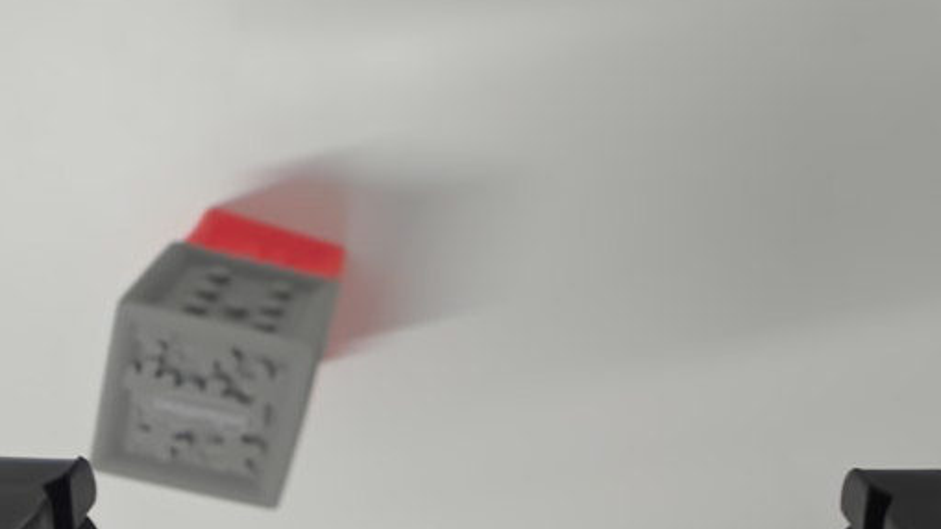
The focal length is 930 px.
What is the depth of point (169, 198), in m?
0.358
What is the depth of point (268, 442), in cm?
27.2
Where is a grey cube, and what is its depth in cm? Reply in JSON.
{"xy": [219, 341], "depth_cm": 26.1}
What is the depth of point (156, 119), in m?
0.348
